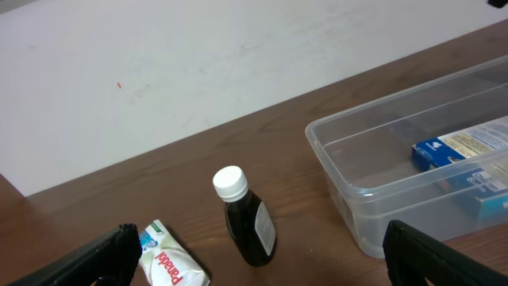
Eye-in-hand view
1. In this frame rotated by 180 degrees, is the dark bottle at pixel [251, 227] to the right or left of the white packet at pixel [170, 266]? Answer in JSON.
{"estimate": "left"}
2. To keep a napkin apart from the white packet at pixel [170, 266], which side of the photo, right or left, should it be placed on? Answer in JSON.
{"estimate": "right"}
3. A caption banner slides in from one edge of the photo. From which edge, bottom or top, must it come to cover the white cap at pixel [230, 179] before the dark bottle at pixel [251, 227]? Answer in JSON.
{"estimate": "top"}
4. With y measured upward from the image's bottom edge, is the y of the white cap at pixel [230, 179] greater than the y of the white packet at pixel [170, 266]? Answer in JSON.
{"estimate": "yes"}
